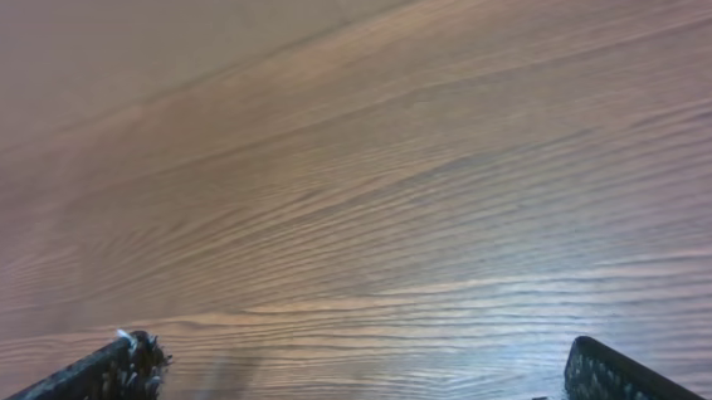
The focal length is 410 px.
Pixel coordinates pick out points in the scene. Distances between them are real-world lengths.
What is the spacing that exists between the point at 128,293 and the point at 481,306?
0.40 metres

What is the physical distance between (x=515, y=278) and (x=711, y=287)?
124 mm

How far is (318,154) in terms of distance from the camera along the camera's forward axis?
46.4cm

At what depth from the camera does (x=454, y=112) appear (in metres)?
0.41

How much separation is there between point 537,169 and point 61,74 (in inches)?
27.81

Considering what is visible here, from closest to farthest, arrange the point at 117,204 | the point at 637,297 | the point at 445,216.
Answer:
the point at 637,297 → the point at 445,216 → the point at 117,204

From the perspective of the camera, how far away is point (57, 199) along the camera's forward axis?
65.4 cm

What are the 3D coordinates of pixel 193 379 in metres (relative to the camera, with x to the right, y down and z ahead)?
(-0.156, 0.172, 0.393)

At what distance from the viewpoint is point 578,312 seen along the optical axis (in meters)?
0.28

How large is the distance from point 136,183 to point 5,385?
28.4 cm

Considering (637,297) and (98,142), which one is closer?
(637,297)

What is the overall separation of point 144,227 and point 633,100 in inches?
21.95

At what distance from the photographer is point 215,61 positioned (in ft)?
2.02

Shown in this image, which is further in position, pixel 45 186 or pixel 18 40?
pixel 45 186

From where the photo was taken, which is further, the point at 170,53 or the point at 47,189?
the point at 47,189

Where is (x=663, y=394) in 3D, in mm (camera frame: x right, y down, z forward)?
(51, 32, 65)

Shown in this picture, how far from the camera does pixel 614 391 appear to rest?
7.6 cm

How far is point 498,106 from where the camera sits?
1.291 feet

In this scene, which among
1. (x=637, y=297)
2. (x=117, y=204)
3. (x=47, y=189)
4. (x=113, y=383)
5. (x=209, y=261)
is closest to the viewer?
(x=113, y=383)

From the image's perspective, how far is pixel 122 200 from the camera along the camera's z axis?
578 mm

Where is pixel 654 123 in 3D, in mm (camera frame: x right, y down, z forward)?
(244, -62, 323)

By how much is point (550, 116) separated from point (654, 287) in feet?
0.55

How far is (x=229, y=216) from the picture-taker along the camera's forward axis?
47.6cm
